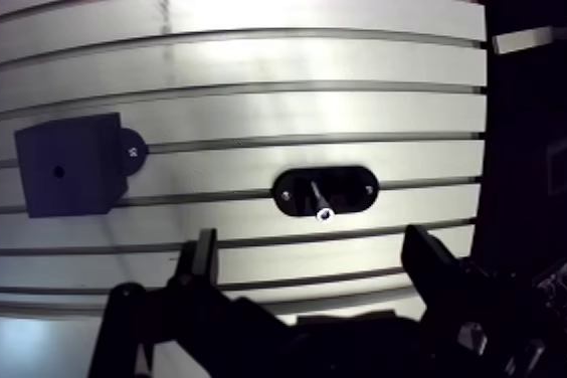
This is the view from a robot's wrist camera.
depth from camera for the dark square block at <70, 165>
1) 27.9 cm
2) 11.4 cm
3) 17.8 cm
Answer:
1
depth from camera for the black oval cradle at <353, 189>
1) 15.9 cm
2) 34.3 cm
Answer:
2
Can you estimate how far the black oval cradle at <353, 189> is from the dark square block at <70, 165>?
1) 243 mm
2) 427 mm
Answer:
1
